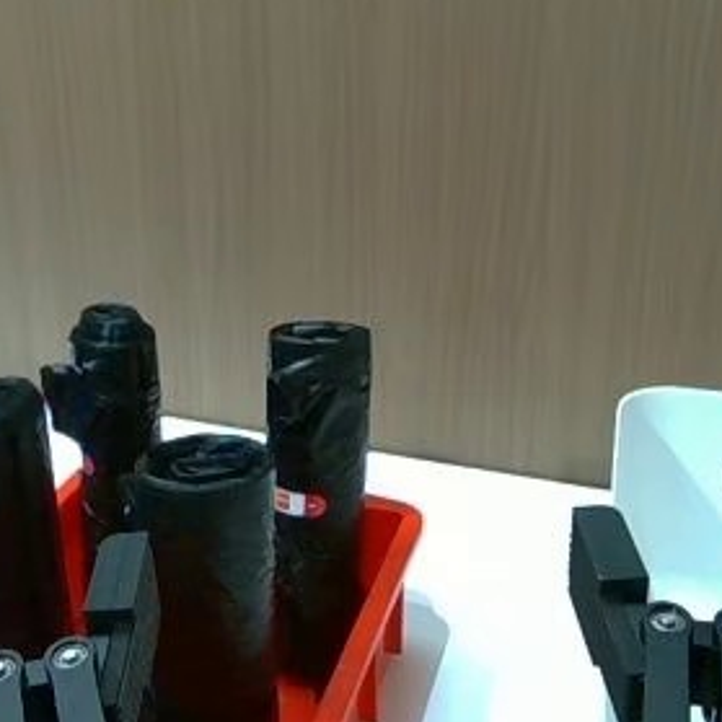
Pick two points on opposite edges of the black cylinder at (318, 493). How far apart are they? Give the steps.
Physical size ~ 16.7 cm
Edge pixels: (318, 322), (318, 684)
Size in the image = 684 - 322 = 362 px
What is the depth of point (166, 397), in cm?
70.2
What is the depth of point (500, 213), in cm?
59.3
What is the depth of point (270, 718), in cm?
37.4
